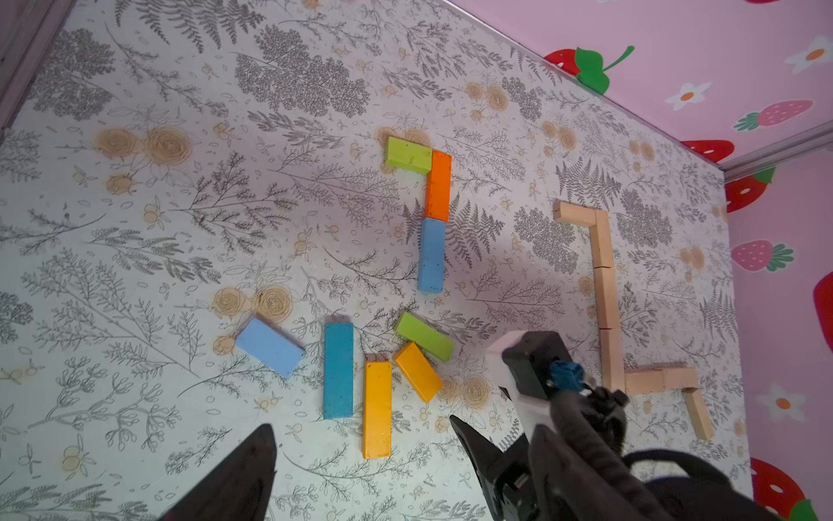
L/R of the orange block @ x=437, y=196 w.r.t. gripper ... right
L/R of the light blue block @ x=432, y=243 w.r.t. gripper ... right
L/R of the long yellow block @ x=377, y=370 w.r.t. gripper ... left
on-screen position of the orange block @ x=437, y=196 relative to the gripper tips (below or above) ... above
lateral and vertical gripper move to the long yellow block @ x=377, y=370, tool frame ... left: 3.0 cm and down: 14.4 cm
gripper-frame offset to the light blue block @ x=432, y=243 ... right: 3.3 cm, down: 4.7 cm and forward: 27.4 cm
